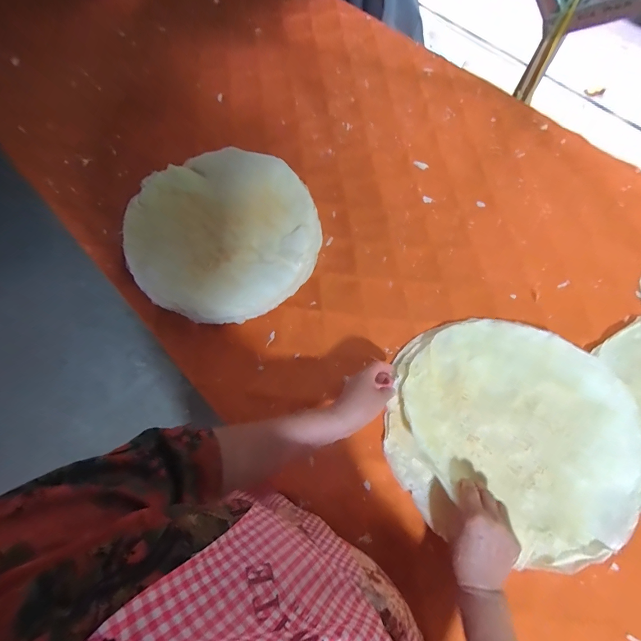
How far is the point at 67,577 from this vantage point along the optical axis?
0.18 m

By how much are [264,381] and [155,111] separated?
0.79 meters

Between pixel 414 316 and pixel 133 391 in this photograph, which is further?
pixel 133 391

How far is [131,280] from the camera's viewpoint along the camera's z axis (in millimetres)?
647

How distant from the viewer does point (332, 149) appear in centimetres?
79.6

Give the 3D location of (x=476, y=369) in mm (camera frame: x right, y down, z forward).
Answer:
(270, 85, 572)

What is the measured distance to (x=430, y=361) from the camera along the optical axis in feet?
1.89

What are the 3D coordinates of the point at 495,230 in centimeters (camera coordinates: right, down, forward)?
(36.4, -18.7, 68.7)

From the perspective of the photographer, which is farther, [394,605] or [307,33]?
[307,33]

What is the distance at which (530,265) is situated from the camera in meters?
0.66

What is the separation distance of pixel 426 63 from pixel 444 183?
0.41 meters

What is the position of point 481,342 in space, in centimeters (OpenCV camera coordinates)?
(28.6, 3.8, 58.4)

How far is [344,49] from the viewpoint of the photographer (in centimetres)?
94.0

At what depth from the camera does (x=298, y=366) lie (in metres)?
0.60

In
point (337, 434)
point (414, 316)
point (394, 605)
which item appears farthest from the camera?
point (414, 316)

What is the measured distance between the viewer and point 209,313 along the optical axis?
616 mm

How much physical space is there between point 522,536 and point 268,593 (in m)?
0.43

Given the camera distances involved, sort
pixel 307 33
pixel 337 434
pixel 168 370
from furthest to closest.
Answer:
pixel 168 370 → pixel 307 33 → pixel 337 434

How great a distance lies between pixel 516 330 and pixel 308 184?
0.52 metres

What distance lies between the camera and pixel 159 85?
83.9 cm

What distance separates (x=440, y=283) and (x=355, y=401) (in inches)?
12.93

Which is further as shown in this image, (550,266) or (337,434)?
(550,266)

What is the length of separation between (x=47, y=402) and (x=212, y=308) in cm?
149.9
